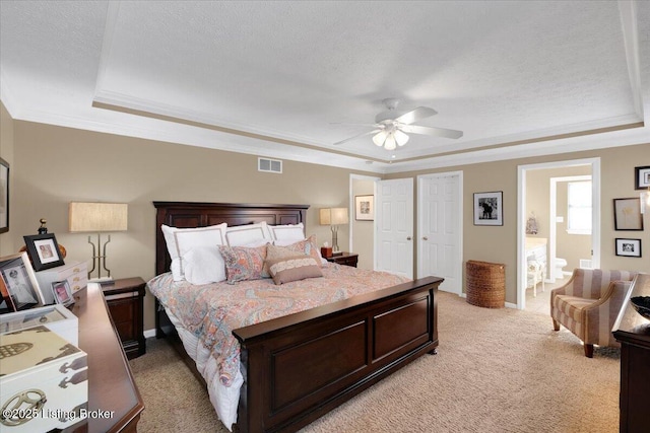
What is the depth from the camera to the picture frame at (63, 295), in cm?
177.4
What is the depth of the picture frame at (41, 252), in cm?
194.0
